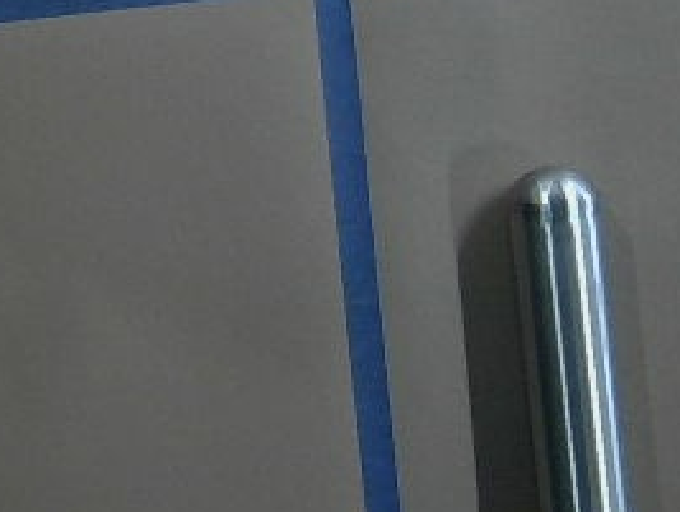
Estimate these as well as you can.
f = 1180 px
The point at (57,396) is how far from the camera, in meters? 0.330 m.
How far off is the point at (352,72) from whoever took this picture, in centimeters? Approximately 32.7 cm.
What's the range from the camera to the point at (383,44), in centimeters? Depth: 32.4 cm.
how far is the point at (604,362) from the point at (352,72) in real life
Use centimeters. Just about 10.2 cm.
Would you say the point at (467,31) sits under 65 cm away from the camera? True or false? true
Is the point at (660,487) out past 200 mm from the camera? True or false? true
